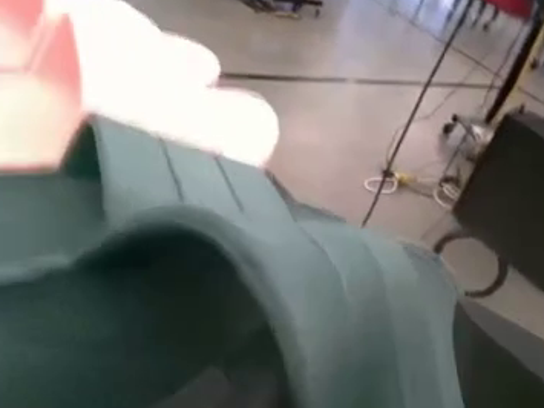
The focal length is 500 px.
Measured from the camera, the spot at column 514, row 183 is 1.97 m away.
The distance from the camera to the spot at column 85, row 394 is 0.13 m.
A straight line from the spot at column 514, row 183 to the spot at column 176, row 336 would be 2.12 m long.
The z-distance from the camera to the spot at column 337, row 45 is 3.90 m.
The range from the camera to the spot at column 222, row 376 is 0.07 m.
Between the spot at column 504, row 118 and the spot at column 176, row 336, the one more in the foreground is the spot at column 176, row 336.
